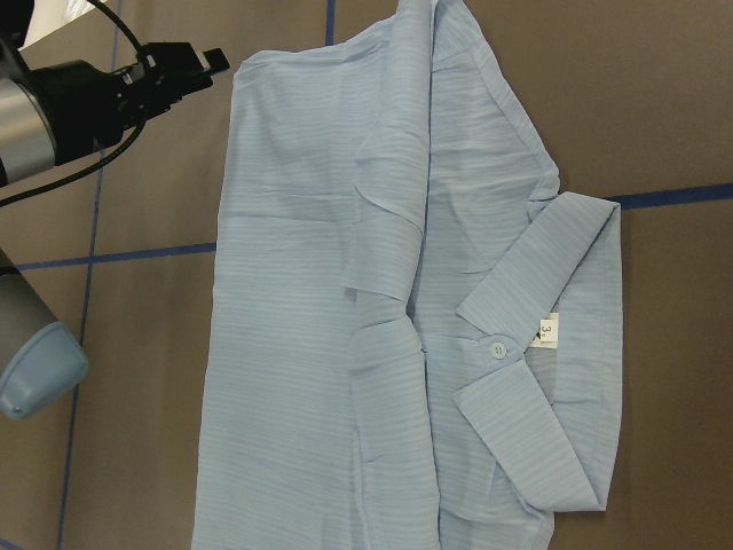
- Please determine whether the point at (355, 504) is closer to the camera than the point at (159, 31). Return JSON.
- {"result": true}
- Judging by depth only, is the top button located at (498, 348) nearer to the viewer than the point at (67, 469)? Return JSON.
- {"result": true}
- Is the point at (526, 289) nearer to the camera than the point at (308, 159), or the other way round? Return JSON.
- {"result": "point at (526, 289)"}
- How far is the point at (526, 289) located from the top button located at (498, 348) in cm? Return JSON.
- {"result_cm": 4.8}
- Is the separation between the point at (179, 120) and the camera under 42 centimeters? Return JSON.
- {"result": false}
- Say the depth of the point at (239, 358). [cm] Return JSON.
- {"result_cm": 52.6}
